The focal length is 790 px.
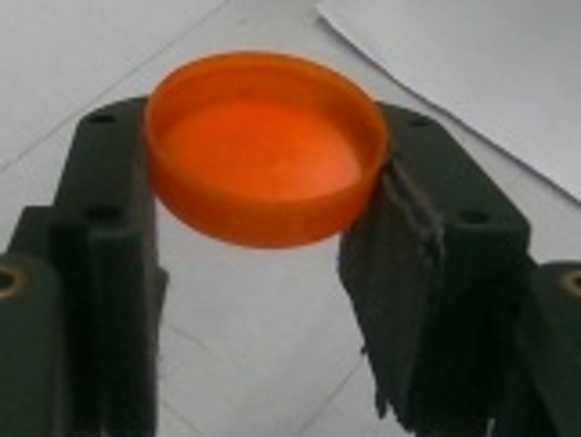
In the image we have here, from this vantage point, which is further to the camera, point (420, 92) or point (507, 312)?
point (420, 92)

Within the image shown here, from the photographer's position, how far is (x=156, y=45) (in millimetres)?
208

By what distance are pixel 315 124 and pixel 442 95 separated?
0.345ft

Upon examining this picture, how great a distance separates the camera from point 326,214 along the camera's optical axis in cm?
9.7

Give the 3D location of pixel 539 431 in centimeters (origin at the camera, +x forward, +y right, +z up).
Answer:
(8.1, 2.5, -2.1)

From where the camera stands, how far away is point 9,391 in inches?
2.41

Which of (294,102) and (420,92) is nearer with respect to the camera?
(294,102)

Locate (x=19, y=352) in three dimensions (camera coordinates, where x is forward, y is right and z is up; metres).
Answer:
(0.066, -0.024, -0.012)

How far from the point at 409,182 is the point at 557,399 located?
31mm

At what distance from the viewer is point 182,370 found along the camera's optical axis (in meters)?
0.156

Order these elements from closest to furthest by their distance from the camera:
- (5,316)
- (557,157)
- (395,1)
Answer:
(5,316) → (557,157) → (395,1)

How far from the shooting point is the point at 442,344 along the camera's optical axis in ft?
0.292

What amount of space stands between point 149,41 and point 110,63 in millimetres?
13

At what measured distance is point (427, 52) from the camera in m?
0.215

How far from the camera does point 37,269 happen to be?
78 millimetres

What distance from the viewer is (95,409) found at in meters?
0.084

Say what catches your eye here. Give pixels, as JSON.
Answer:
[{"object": "small orange cap", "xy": [265, 149]}]

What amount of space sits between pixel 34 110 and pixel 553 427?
0.496 feet
